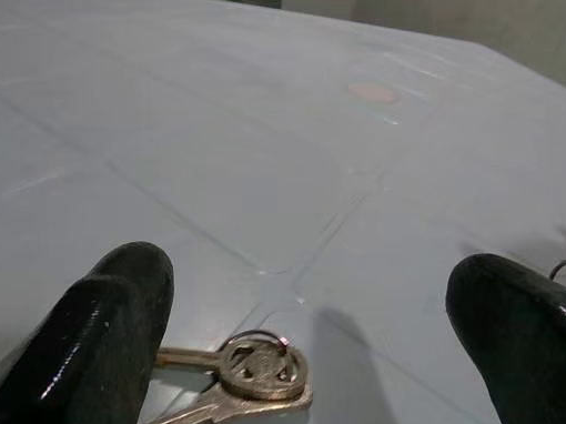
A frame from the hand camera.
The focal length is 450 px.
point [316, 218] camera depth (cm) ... 21.1
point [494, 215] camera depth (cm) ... 25.4
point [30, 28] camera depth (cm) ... 37.8
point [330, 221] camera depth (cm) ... 21.2
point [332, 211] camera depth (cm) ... 21.9
